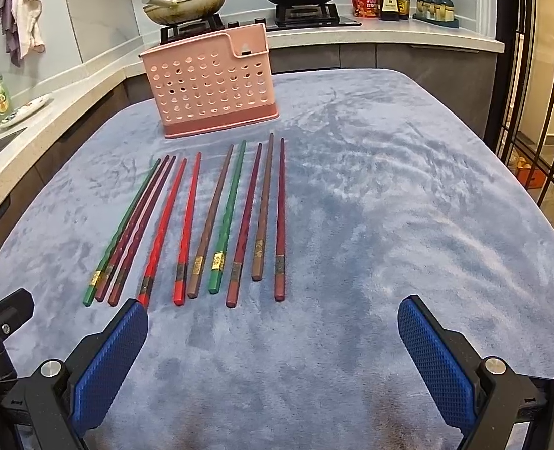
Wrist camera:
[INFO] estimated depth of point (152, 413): 16.2 cm
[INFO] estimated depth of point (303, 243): 25.6 cm
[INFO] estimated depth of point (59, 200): 37.5 cm
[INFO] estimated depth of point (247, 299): 22.3 cm
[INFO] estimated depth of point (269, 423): 15.4 cm
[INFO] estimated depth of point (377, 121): 40.2 cm
